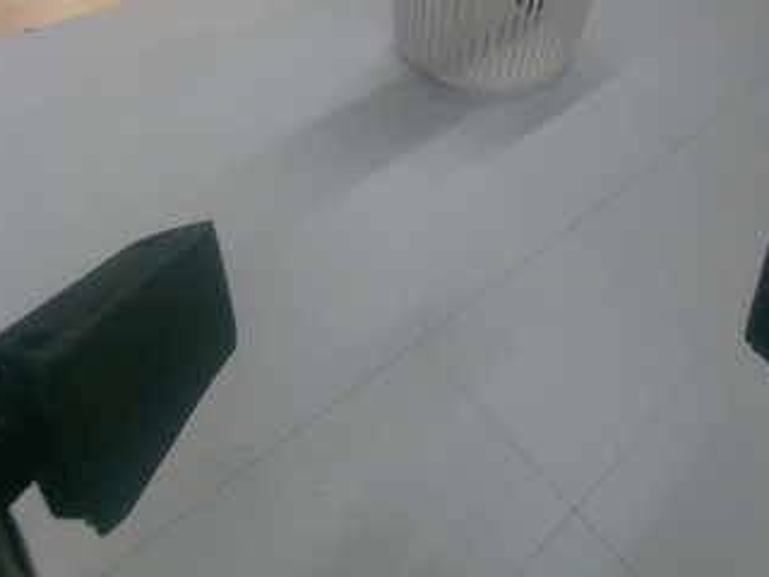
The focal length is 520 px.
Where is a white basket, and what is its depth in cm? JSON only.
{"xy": [486, 44], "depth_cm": 28.9}
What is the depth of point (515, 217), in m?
0.275
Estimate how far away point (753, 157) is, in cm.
32.7
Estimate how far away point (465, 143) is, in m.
0.299
